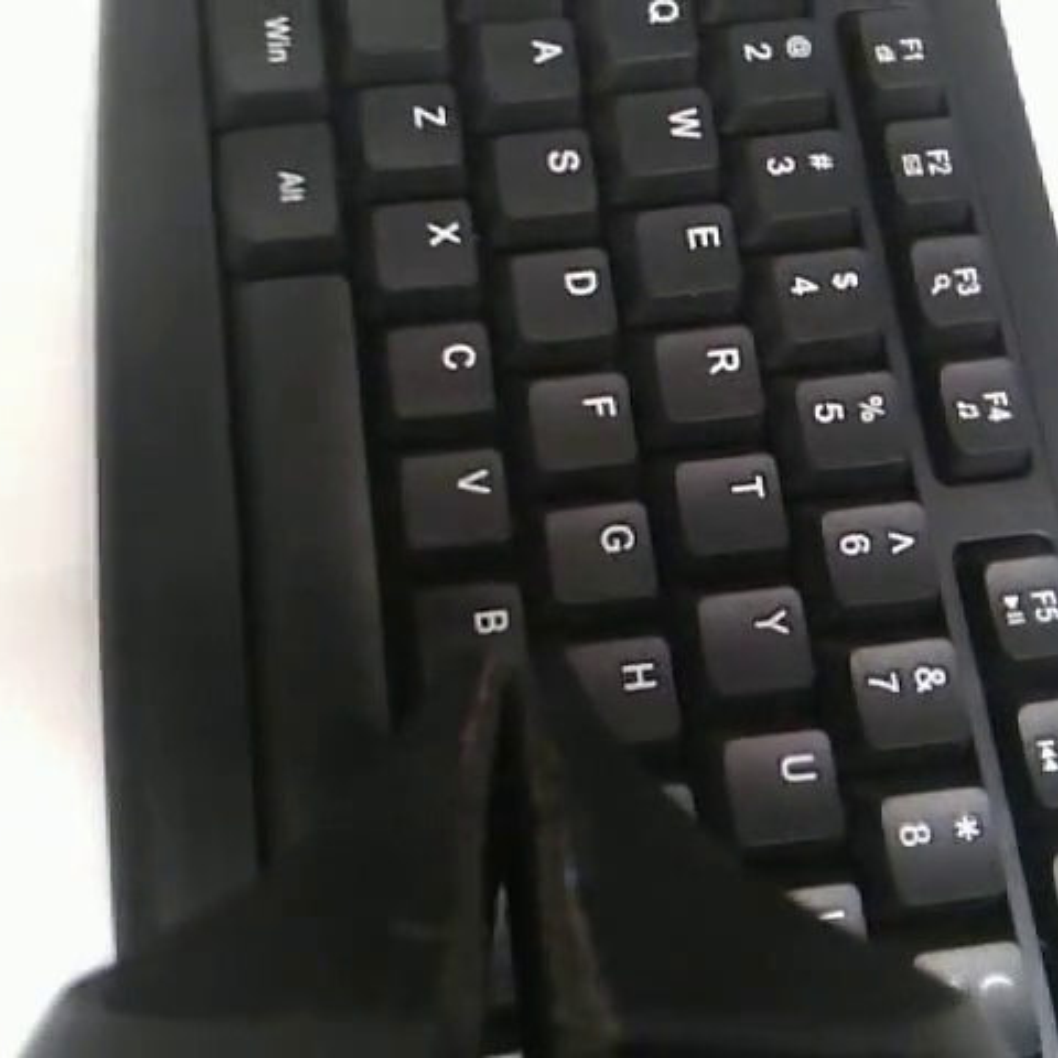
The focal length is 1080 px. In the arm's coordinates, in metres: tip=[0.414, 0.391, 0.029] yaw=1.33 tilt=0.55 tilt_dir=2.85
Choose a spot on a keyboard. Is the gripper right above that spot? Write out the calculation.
Keyboard: pixel (671, 375)
Where the gripper would land: (495, 776)
Gap right in the picture: about 0.024 m
Gap up in the picture: about 0.055 m
Picture right, in the arm's axes = (cos(yaw), sin(yaw)) = (cos(1.33), sin(1.33)) = (0.238, 0.971)
Picture up, in the arm's axes = (-sin(yaw), cos(yaw)) = (-0.971, 0.238)
Move = gap right * picture right + gap up * picture up = 0.024 * (0.238, 0.971) + 0.055 * (-0.971, 0.238) = (-0.048, 0.036) m
Target = tip + move = (0.414, 0.391) + (-0.048, 0.036) = (0.366, 0.427) m
Distance to move = sqrt((-0.048)^2 + 0.036^2) = 0.060 m
Lined up (within 0.02 m)? 0.060 >= 0.02, so no
